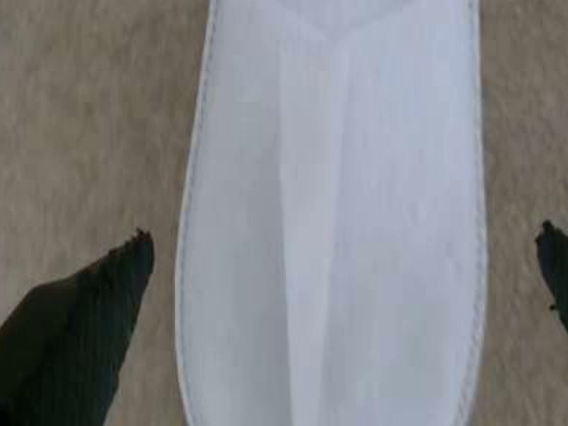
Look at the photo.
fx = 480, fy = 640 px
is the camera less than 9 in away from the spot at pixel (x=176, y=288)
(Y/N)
Y.
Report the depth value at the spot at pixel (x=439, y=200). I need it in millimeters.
About 166 mm.
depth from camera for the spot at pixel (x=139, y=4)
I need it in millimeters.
About 182 mm.
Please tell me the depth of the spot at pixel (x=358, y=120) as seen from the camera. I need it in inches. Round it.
About 7 in.
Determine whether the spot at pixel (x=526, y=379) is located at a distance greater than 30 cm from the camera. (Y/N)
N.
